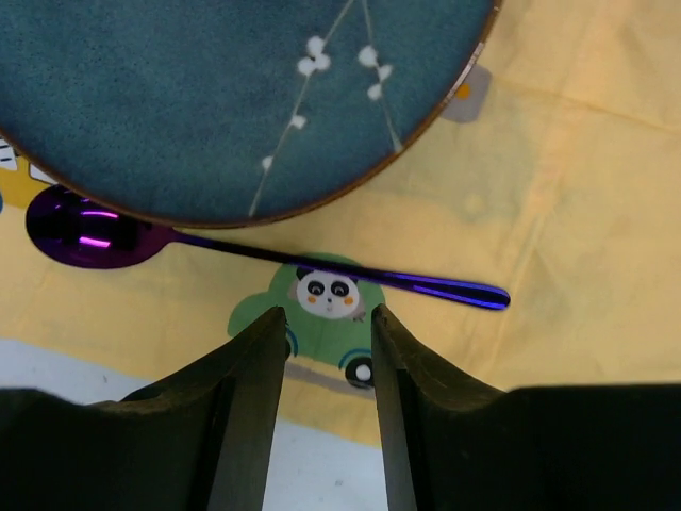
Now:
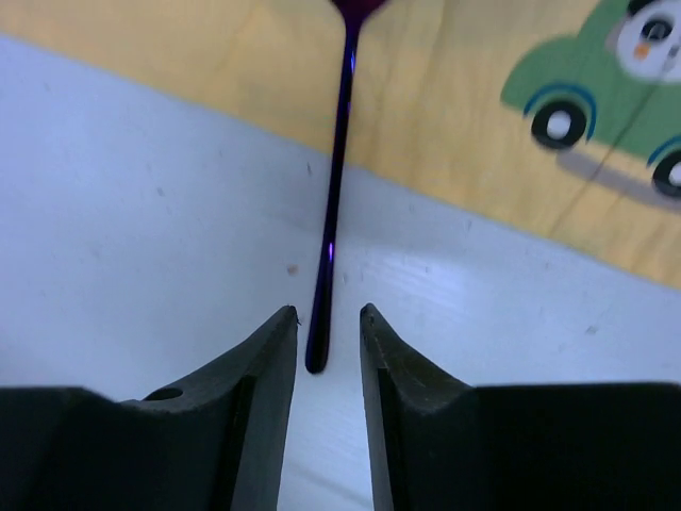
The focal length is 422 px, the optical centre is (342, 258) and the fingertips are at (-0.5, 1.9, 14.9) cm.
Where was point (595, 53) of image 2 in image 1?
[283, 300]
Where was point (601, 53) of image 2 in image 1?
[288, 300]
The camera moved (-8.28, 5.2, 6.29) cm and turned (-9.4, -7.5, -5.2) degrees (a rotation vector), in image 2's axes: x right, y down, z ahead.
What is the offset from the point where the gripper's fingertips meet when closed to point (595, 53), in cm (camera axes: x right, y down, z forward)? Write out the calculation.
In image 1: (283, 300)
Lens distortion: small
Corrected for the turn = (283, 300) rotated by (9.4, 7.5, 5.2) degrees = (338, 228)
Disparity in x = 338 - 595 = -257 px
Pixels from centre = 338 - 342 = -4 px
Depth = (focal length * move right - pixels from centre * move ahead) / disparity = (422 * (-8.28) - (-4) * 6.29) / (-257) = (-3494.16 - (-25.16)) / (-257) = -3469 / (-257) = 13.5 cm
Right of the camera = (x - centre x) * depth / focal length = (595 - 342) * 13.5 / 422 = 8.1 cm
Down from the camera = (y - centre y) * depth / focal length = (53 - 258) * 13.5 / 422 = -6.6 cm
Offset = (right, down, depth) - fingertips = (8.1, -6.6, 13.5) - (-0.5, 1.9, 14.9) = (8.6, -8.5, -1.4) cm
If I closed now, would that point be between the fingertips? no
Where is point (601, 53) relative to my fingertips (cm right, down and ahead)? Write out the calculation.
In image 1: (288, 300)
Lens distortion: small
Corrected for the turn = (288, 300) rotated by (9.4, 7.5, 5.2) degrees = (343, 228)
Disparity in x = 343 - 601 = -258 px
Pixels from centre = 343 - 342 = 1 px
Depth = (focal length * move right - pixels from centre * move ahead) / disparity = (422 * (-8.28) - 1 * 6.29) / (-258) = (-3494.16 - 6.29) / (-258) = -3500.45 / (-258) = 13.6 cm
Right of the camera: about 8.5 cm
Down from the camera: about -6.7 cm
Offset = (right, down, depth) - fingertips = (8.5, -6.7, 13.6) - (-0.5, 1.9, 14.9) = (9.0, -8.6, -1.3) cm
If I closed now, would that point be between the fingertips? no
